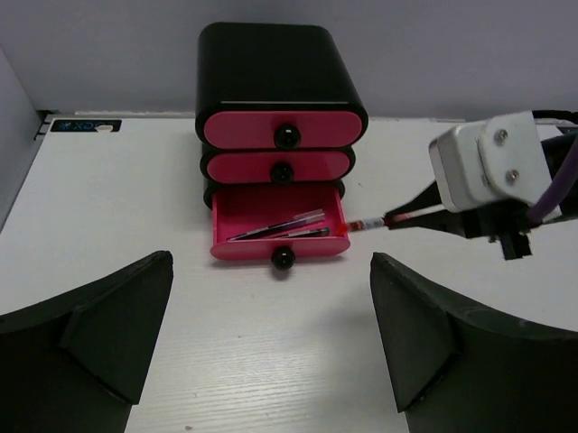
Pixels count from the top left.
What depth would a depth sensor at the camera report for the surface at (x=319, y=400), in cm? 36.9
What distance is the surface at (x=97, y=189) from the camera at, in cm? 51.6
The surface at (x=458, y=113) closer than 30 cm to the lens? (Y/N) N
